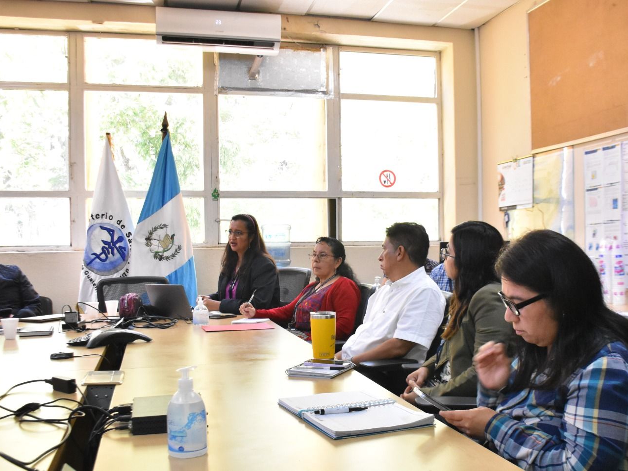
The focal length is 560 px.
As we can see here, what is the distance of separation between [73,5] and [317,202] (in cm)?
274

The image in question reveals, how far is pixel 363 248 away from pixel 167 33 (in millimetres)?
2574

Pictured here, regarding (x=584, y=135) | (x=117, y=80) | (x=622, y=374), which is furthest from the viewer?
(x=117, y=80)

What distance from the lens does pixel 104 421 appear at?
1.24m

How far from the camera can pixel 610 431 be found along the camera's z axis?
1.07 metres

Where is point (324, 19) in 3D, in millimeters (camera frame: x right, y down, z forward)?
(99, -2003, 5202)

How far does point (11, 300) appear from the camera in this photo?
414 centimetres

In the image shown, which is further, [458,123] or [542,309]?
[458,123]

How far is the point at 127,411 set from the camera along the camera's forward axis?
4.24ft

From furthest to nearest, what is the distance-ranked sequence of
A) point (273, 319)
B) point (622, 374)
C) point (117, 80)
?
point (117, 80) → point (273, 319) → point (622, 374)

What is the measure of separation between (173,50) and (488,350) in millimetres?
4537

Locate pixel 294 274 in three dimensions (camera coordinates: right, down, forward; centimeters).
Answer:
(-14, 28, 410)

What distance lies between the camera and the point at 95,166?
16.5ft

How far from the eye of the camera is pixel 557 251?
1230 millimetres

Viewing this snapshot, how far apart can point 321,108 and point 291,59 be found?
21.4 inches

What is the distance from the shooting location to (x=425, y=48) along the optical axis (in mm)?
5634

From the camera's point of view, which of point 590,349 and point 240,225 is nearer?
point 590,349

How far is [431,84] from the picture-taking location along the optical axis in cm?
574

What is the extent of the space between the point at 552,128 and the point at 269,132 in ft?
8.06

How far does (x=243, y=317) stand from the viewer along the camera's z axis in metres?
3.29

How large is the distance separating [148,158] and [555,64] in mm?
3500

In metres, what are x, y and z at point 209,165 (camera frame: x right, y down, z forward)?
(-0.96, -0.64, 5.14)

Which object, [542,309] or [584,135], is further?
[584,135]
